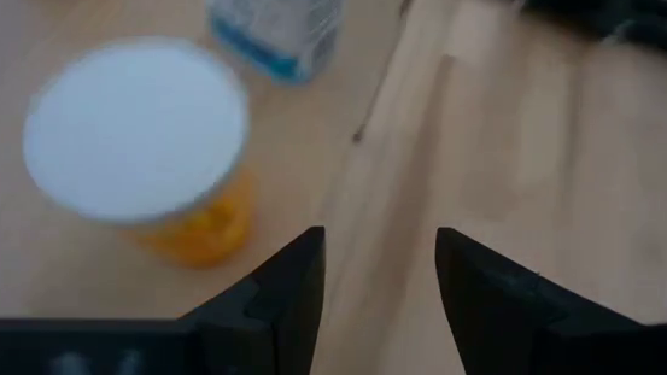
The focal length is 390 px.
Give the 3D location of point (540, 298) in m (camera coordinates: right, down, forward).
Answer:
(0.035, 0.019, 0.065)

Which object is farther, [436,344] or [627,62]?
[627,62]

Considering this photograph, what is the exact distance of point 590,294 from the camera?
30.0 cm

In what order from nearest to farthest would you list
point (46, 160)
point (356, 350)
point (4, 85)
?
point (46, 160) → point (4, 85) → point (356, 350)

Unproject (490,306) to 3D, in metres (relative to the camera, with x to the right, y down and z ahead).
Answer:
(0.030, 0.023, 0.074)

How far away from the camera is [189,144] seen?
83 millimetres

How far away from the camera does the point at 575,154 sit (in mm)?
348

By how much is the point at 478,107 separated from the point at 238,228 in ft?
0.949

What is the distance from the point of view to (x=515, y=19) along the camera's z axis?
0.405 metres

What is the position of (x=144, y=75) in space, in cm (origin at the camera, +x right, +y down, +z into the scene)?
(-4.2, -2.5, 8.7)

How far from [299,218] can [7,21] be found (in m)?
0.150

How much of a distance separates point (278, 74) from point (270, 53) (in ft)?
0.042

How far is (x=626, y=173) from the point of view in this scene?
346 millimetres

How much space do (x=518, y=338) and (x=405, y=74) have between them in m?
0.328

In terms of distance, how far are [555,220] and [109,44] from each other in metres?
0.334

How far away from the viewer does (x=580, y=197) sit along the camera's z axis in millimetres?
332

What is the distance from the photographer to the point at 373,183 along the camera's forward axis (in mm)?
318

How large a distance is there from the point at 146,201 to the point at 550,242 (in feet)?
1.056

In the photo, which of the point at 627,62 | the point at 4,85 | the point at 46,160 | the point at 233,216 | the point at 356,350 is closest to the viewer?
the point at 46,160

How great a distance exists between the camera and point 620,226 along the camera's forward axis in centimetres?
32.5

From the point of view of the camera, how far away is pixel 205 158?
8.2cm

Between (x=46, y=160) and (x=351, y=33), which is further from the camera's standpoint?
(x=351, y=33)
